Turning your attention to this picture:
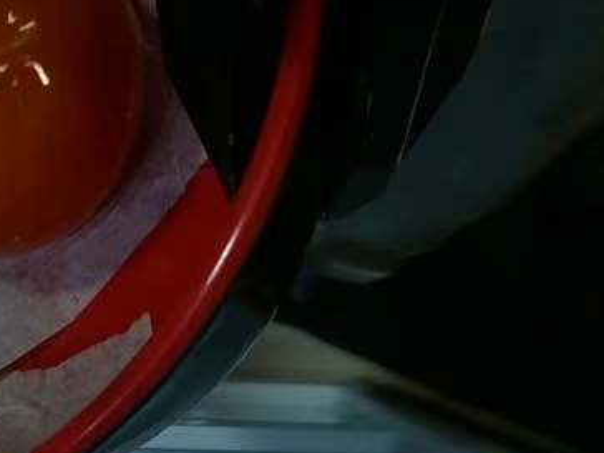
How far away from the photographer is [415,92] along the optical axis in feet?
0.234

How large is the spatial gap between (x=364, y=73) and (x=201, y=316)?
29mm

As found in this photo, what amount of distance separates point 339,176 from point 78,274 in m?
0.068

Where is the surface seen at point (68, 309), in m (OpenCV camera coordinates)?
(-0.045, 0.016, 0.124)

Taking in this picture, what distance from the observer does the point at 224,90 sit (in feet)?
0.224

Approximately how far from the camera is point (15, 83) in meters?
0.089

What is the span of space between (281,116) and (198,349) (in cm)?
2.4

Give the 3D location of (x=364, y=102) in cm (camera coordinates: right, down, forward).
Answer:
(0.6, -1.3, 7.1)

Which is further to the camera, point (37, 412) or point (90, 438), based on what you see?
point (37, 412)

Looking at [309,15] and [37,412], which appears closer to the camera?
[309,15]

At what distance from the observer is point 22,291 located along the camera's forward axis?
0.406 feet

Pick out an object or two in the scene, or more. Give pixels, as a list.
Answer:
- red bowl (208, 241)

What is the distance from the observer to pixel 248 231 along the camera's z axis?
0.201ft

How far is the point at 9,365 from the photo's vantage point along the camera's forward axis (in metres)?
0.124

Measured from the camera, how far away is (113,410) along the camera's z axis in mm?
63

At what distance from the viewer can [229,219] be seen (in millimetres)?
62

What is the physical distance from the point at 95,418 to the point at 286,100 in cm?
3.7
